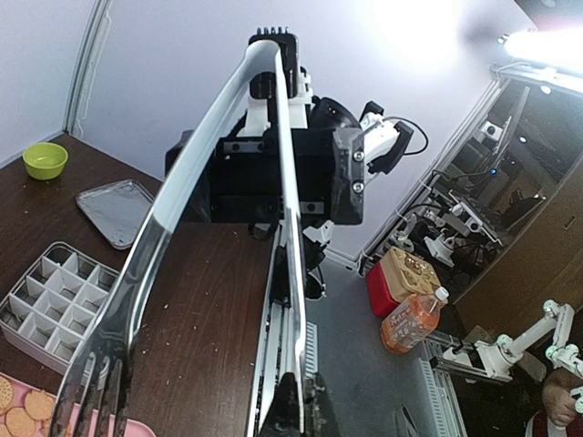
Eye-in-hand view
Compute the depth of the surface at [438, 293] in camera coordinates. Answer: roughly 25.8 inches
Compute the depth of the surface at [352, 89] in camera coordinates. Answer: roughly 27.6 inches
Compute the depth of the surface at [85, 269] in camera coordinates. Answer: roughly 16.8 inches
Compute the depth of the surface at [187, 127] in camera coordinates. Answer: roughly 30.0 inches
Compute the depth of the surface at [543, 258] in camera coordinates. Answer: roughly 81.3 inches
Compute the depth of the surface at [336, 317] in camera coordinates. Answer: roughly 28.2 inches
